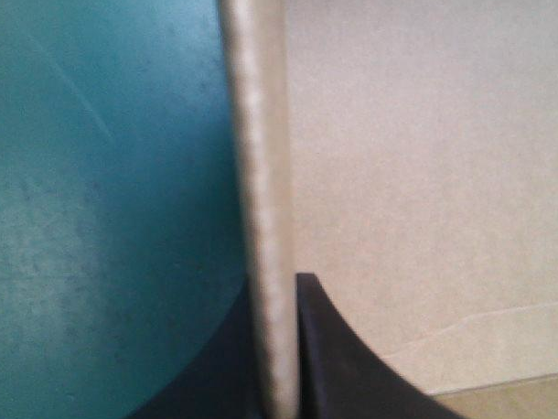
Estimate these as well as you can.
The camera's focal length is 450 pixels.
Between pixel column 457, row 245 and pixel column 58, row 65, the one more in the foreground is pixel column 58, row 65.
The depth of pixel column 10, row 75 is 176 millimeters.
Relative to the camera, pixel column 313, row 373 sits at a depth of 75 millimeters.
